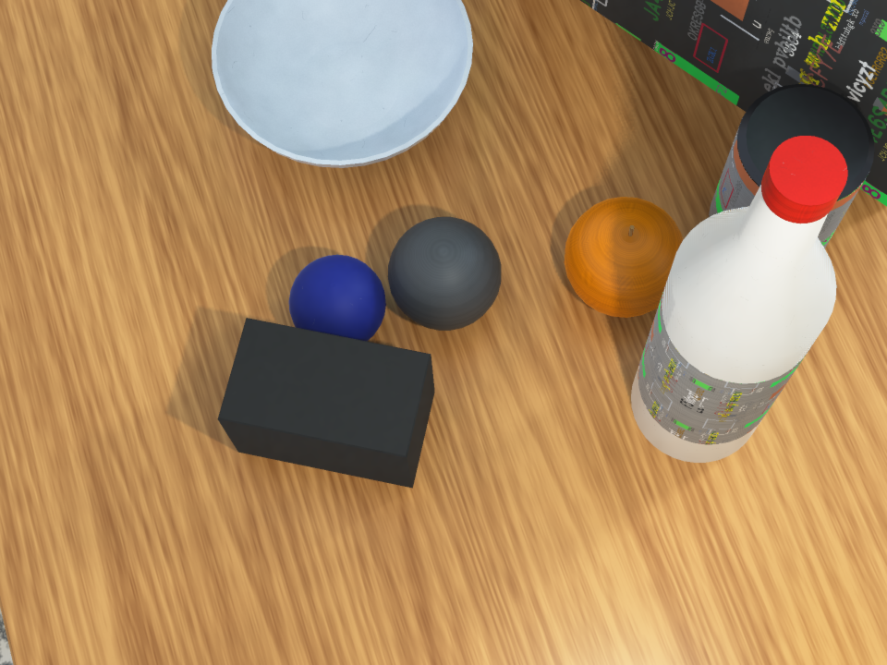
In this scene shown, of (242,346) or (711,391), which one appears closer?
(711,391)

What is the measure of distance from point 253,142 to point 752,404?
367 millimetres

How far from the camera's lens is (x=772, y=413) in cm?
81.7

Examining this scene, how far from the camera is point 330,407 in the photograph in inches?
29.58

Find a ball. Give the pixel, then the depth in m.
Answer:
(338, 297), 0.788 m

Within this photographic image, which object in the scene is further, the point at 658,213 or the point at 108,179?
the point at 108,179

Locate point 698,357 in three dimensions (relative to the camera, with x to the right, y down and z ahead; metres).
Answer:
(0.121, 0.012, 0.657)

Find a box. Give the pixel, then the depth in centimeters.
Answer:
(328, 402), 75.2 centimeters

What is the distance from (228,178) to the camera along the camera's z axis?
87.8cm

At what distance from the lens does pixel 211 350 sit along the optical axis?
83.9 centimetres

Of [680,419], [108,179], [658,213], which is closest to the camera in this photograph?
[680,419]

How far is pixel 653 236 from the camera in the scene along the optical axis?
78.8 centimetres

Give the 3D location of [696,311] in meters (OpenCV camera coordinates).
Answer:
(0.115, -0.009, 0.632)

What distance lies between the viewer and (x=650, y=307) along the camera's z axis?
2.635ft

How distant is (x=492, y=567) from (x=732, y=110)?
330 millimetres

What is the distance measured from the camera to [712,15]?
0.825 meters

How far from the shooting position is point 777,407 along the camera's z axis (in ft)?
2.682

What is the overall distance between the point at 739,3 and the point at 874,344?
217 mm

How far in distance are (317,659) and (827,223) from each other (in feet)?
1.227
